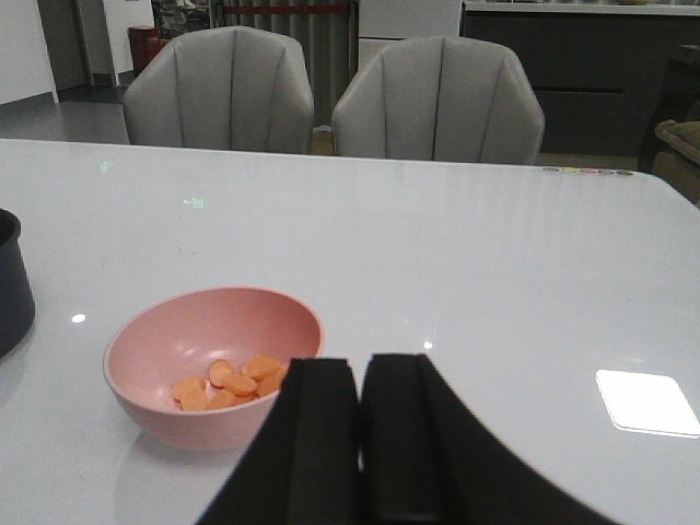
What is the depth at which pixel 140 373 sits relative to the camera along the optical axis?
0.37 metres

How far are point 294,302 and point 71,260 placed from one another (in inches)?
12.10

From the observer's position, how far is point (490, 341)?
453 mm

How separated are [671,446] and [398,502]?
0.35 meters

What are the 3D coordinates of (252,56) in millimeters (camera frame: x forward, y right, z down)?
(1394, -242, -499)

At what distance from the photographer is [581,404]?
1.271ft

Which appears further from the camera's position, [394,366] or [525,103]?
[525,103]

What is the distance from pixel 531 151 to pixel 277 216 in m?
0.75

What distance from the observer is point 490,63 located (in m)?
1.28

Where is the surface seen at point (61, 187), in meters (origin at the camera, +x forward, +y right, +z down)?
(0.773, -0.405, -0.089)

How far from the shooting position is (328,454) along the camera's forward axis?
8.3 centimetres

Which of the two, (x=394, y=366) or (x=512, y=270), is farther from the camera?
(x=512, y=270)

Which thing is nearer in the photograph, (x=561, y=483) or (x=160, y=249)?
(x=561, y=483)

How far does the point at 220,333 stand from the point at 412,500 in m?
0.35

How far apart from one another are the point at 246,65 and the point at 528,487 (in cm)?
145.5

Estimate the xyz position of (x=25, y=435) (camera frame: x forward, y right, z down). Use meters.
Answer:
(0.352, -0.208, 0.120)

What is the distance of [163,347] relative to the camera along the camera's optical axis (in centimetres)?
39.0

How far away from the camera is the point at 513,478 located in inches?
2.85

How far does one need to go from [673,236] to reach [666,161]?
107.7 cm

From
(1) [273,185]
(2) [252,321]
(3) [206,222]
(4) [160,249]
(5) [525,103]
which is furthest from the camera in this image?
(5) [525,103]

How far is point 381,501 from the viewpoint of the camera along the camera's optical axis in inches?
3.06

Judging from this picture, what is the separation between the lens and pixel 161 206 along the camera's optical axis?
715 millimetres

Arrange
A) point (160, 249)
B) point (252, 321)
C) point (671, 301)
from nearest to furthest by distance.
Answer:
1. point (252, 321)
2. point (671, 301)
3. point (160, 249)
